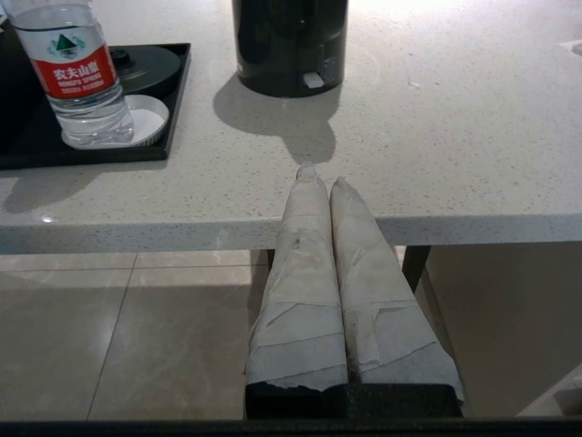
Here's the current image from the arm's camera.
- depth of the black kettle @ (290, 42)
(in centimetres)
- Roughly 41.1 centimetres.
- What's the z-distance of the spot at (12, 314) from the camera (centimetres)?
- The camera is 120.1 centimetres from the spot at (12, 314).
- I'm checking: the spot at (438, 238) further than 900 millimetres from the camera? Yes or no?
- no
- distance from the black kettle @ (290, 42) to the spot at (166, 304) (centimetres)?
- It comes to 100.0 centimetres.
